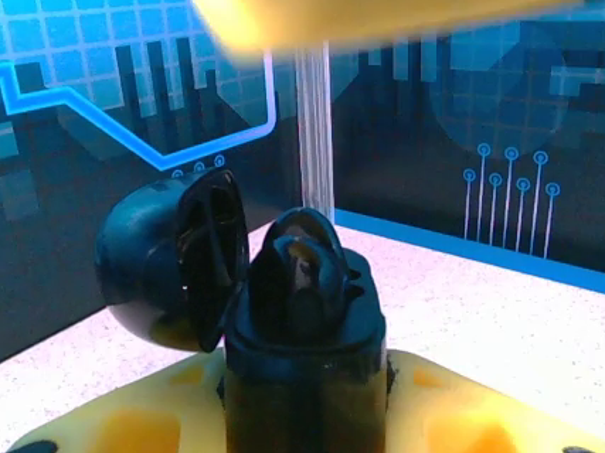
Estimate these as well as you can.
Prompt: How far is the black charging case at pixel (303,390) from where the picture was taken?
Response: Approximately 63 millimetres

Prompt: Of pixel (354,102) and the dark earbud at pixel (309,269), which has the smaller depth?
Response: The dark earbud at pixel (309,269)

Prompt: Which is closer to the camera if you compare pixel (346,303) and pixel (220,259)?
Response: Pixel (346,303)

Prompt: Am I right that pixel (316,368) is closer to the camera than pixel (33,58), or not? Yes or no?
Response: Yes

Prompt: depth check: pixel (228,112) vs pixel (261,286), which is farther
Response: Pixel (228,112)

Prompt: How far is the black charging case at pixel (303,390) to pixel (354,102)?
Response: Approximately 802 millimetres

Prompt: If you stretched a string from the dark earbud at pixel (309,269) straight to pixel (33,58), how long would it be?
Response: Approximately 567 millimetres

